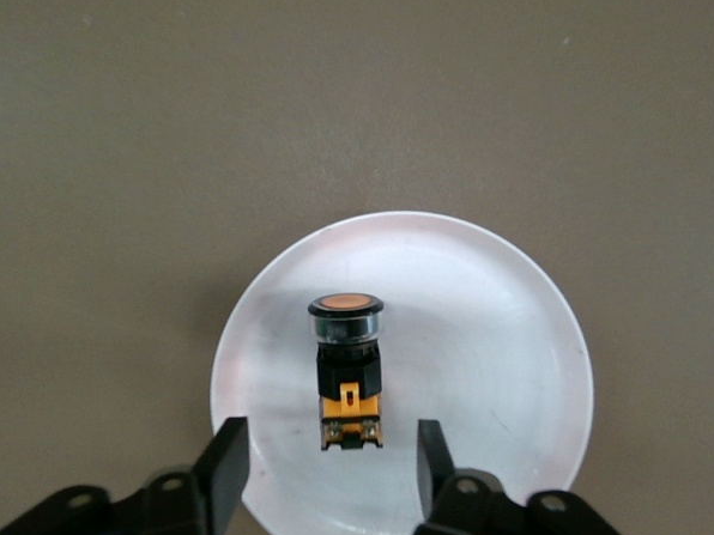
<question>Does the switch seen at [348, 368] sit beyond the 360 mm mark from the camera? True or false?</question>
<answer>false</answer>
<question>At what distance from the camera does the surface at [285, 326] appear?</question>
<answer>Estimated at 228 mm.</answer>
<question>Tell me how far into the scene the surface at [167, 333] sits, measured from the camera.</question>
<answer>It's 242 mm away.</answer>
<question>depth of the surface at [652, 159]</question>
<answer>The camera is 229 mm from the surface at [652, 159].</answer>
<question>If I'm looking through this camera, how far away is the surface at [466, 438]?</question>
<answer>About 233 mm from the camera.</answer>
